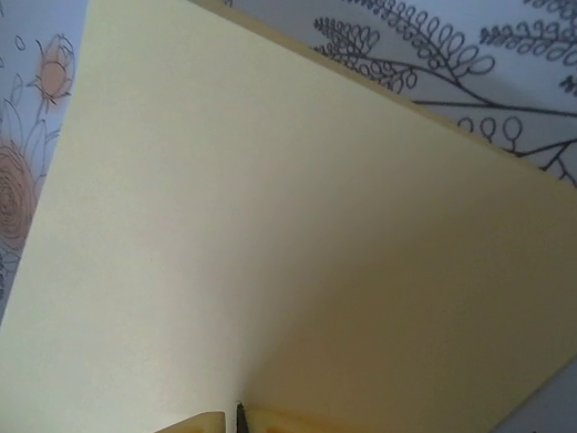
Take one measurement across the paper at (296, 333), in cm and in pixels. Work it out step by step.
True size ~ 10.7 cm
Endpoints: (25, 252), (519, 400)
Size in the image = sqrt((519 - 25)**2 + (400 - 252)**2) = 516 px
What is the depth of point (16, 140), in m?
0.150
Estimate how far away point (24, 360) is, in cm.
11.6
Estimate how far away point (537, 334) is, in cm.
6.5
